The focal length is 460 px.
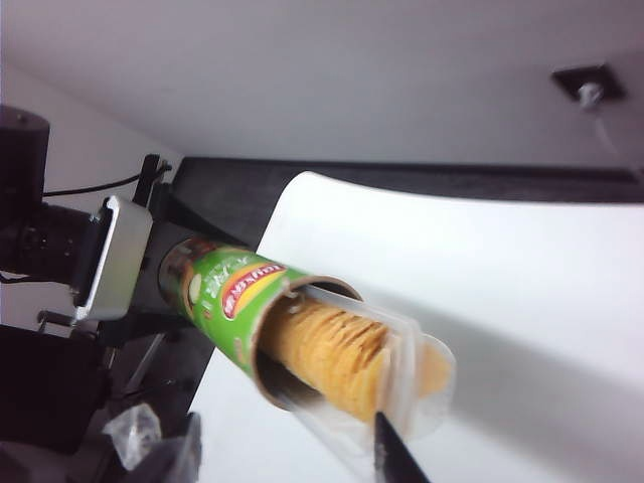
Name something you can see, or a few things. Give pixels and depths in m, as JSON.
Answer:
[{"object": "white desk", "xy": [452, 263], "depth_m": 0.400}, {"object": "chips", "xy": [331, 352], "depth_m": 0.202}, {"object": "container", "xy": [407, 387], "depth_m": 0.182}]

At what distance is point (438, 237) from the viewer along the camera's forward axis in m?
0.423

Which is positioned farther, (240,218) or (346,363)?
(240,218)

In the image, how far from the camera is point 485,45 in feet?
2.465

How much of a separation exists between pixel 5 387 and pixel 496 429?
6.051 feet

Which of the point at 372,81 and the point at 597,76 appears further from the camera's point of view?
the point at 372,81

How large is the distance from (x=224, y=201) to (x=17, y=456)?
56.34 inches

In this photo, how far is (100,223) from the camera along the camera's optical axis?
0.278 m

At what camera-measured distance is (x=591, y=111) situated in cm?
78.2

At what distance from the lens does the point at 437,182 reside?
139.1cm

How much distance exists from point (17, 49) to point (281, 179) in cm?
136.4

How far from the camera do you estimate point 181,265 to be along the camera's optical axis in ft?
1.104

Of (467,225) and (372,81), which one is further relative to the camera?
(372,81)

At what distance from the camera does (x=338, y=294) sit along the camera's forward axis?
0.806ft

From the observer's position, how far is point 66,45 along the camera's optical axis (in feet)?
5.675

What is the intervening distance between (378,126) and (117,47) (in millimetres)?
928

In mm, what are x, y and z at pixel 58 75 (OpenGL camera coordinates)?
(-1351, 825, -2308)

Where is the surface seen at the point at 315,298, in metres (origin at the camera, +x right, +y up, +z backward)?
(-0.006, -0.030, -0.234)
